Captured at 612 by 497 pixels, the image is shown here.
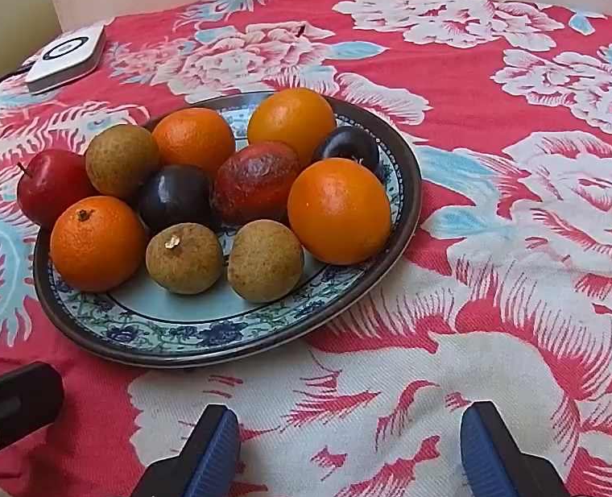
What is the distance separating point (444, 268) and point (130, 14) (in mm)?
416

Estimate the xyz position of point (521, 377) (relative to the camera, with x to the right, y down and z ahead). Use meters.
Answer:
(0.060, 0.036, 0.126)

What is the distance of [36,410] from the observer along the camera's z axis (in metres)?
0.118

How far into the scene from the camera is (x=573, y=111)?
228 mm

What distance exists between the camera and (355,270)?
152 mm

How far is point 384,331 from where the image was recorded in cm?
14.5

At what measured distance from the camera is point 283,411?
0.131 m

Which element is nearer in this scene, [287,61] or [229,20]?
[287,61]

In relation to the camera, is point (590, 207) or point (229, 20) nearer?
point (590, 207)

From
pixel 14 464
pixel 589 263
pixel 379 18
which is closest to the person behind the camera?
pixel 14 464

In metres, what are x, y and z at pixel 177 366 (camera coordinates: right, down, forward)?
(-0.036, 0.032, 0.131)

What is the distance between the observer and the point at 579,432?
111 millimetres

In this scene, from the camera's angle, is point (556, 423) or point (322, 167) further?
point (322, 167)

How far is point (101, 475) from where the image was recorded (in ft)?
0.398

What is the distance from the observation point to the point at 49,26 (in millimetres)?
1418

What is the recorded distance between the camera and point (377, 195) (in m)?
0.146

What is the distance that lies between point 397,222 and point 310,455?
0.259 ft

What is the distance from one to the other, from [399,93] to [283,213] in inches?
4.94

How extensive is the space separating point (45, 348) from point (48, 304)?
0.018 meters

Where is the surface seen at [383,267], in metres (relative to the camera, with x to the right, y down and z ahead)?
(0.022, 0.005, 0.143)

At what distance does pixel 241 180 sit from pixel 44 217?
3.05 inches

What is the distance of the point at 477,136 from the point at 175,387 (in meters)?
0.168

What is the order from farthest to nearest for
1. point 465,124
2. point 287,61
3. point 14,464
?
point 287,61
point 465,124
point 14,464
